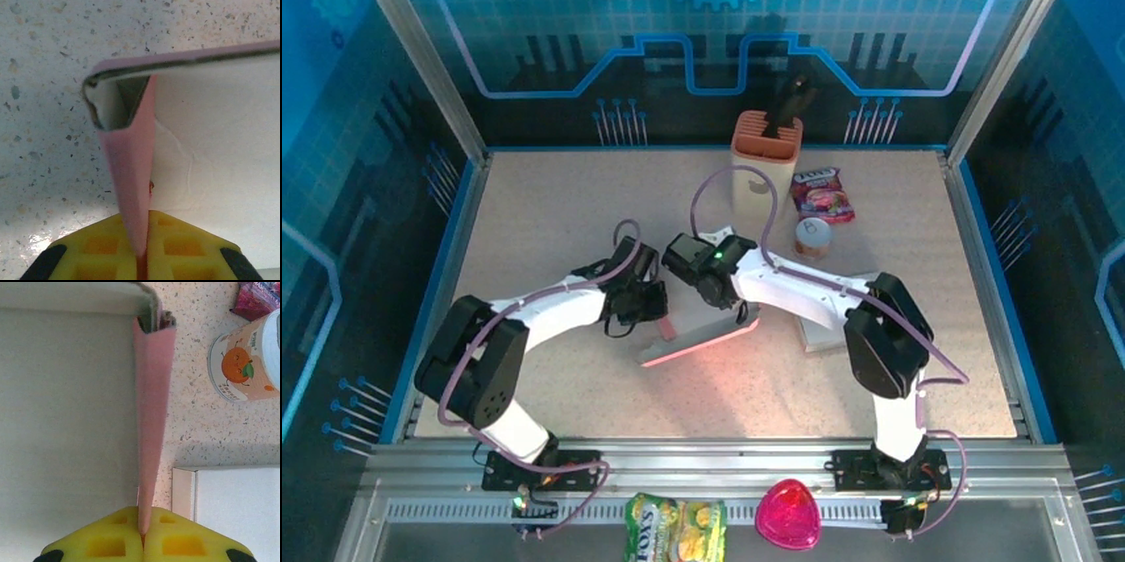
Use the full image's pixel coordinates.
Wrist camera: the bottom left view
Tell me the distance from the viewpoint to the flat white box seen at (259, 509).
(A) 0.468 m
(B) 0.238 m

B

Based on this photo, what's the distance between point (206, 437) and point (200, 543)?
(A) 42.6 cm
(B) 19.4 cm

B

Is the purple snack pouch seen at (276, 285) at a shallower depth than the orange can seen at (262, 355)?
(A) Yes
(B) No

B

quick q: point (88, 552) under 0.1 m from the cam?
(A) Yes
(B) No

A

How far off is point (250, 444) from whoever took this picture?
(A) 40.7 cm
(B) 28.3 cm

B

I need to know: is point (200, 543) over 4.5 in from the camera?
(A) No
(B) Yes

A

